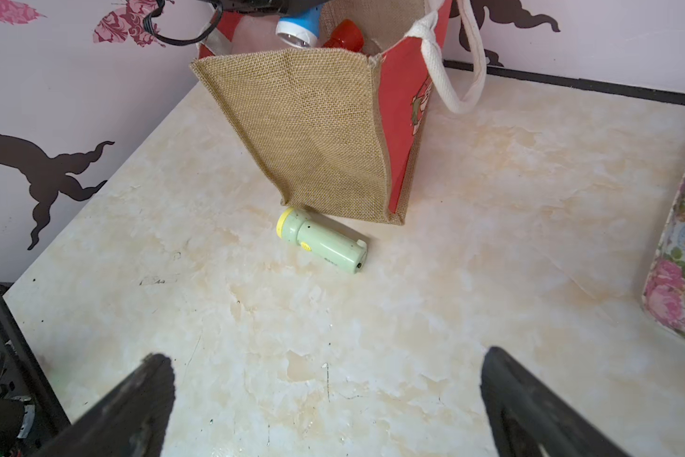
A curtain is raised over the photo from its bottom edge. Which of the green flashlight or the white handle gets covered first?
Options: the white handle | the green flashlight
the green flashlight
Scanning this image right to left, as in Arabic, would you reach the floral tray at 678,291 after or before the centre?
Options: after | before
before
Suppose a cable pulls the white handle and the green flashlight toward the lens at the same speed. Does the white handle arrive first?
Options: yes | no
yes
If they were exactly equal in size, which would fill less of the frame: the green flashlight or the white handle?
Options: the white handle | the green flashlight
the green flashlight
If the photo is cropped starting at the lower edge, would the green flashlight be removed before the white handle?
Options: no | yes
yes
Quick one: tapping the white handle to move it farther from the green flashlight. right or left side, as seen in the image?
Options: left | right
left
